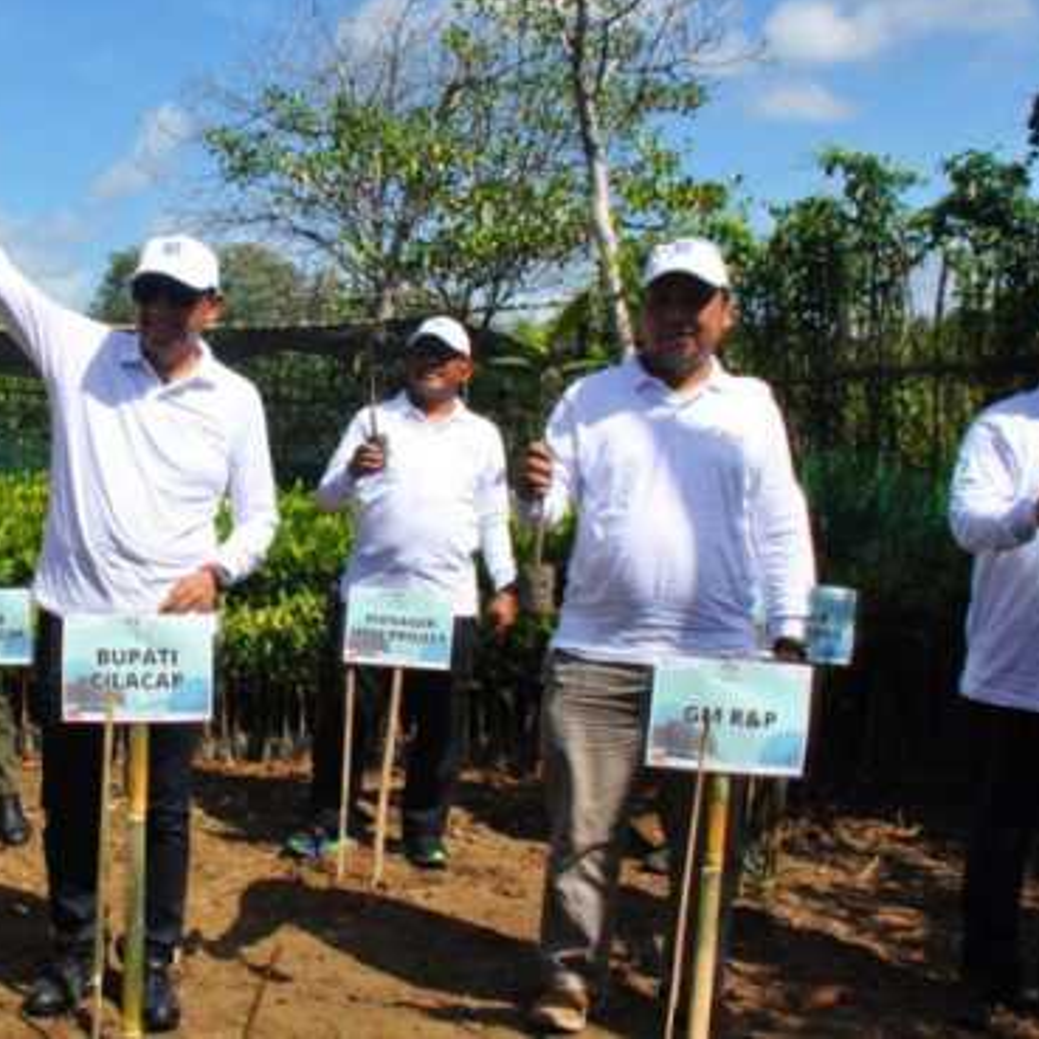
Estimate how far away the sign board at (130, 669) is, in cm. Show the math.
Endpoints: (60, 669), (213, 669)
Actual size ≈ 36.9 cm
Size in the image = 213 - 60 = 153 px
Focal length ≈ 1530 px
Distance from the camera = focal length * actual size / size in the image = 1530 * 36.9 / 153 = 369.0 cm
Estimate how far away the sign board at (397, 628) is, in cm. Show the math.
Endpoints: (343, 625), (454, 625)
Actual size ≈ 38.4 cm
Size in the image = 454 - 343 = 111 px
Distance from the camera = focal length * actual size / size in the image = 1530 * 38.4 / 111 = 529.3 cm
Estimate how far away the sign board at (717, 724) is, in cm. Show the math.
Endpoints: (647, 720), (810, 719)
Actual size ≈ 38.4 cm
Size in the image = sqrt((810 - 647)^2 + (720 - 719)^2) = 163 px
Distance from the camera = focal length * actual size / size in the image = 1530 * 38.4 / 163 = 360.4 cm
